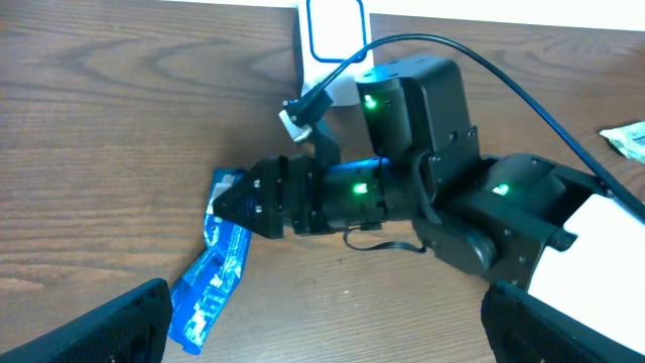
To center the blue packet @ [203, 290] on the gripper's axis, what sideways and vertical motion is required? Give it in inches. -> Left by 4.5 in / down by 6.0 in
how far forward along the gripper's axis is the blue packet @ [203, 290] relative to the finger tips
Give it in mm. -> 158 mm
